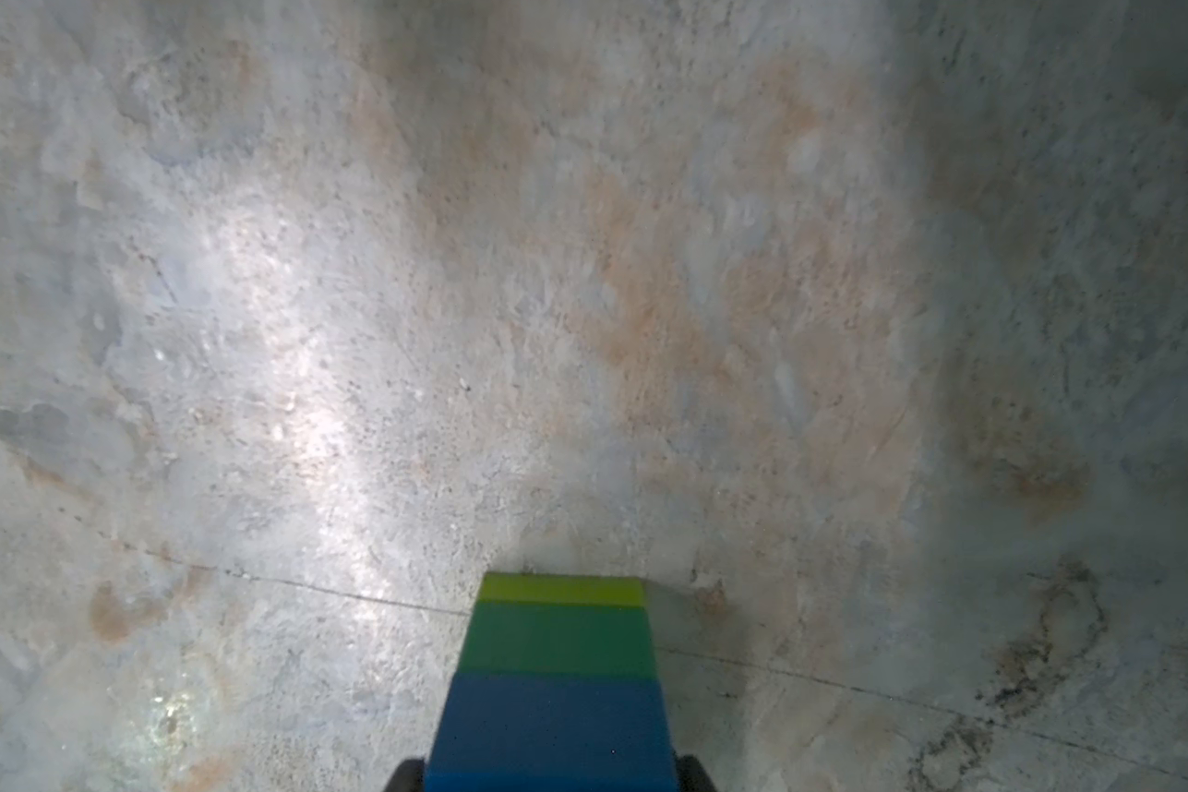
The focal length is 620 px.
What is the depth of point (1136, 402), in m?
0.106
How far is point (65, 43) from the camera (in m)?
0.094
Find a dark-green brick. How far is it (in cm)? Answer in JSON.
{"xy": [559, 644], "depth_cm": 10.7}
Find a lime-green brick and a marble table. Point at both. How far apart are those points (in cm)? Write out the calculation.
Lime-green brick: at (559, 590), depth ≈ 11.7 cm
Marble table: at (306, 274), depth ≈ 10.4 cm
Gap in the image plane ≈ 6.7 cm
Depth gap = 11.7 - 10.4 = 1.3 cm
Straight-line distance = sqrt(gap in the image plane^2 + depth gap^2) = sqrt(6.7^2 + 1.3^2) = 6.8 cm
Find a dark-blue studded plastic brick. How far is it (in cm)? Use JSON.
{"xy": [549, 721], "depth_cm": 9.2}
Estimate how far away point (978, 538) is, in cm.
11.4
